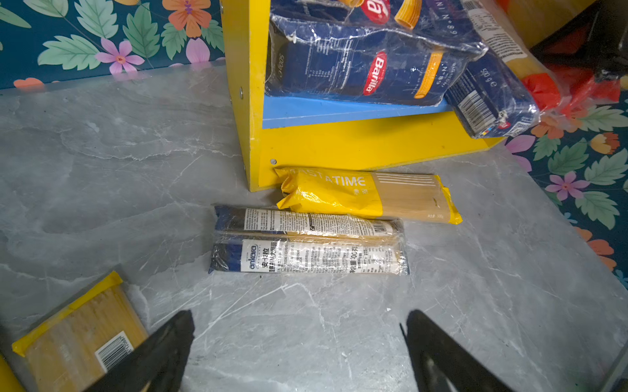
Q1. How far is the barcode bag at [77, 345] from the end of the gripper fingers?
A1. 25.0cm.

Q2. Which way is the yellow-ended bag at [321, 191], left or right of the gripper jaws?
A2. Right.

Q3. How far does the arm still need to advance before the fingertips are even with the yellow-ended bag at [321, 191]?
A3. 20.8cm.

